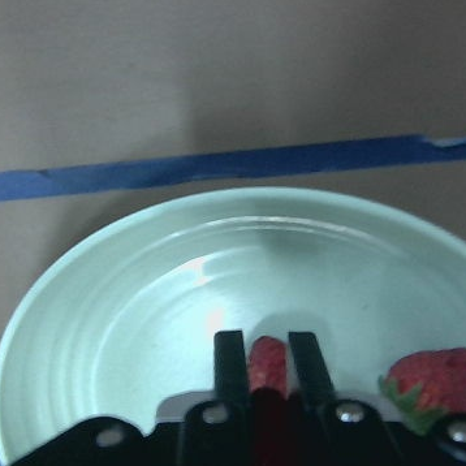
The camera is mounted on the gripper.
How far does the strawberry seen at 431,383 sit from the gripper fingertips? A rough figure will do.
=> 6 cm
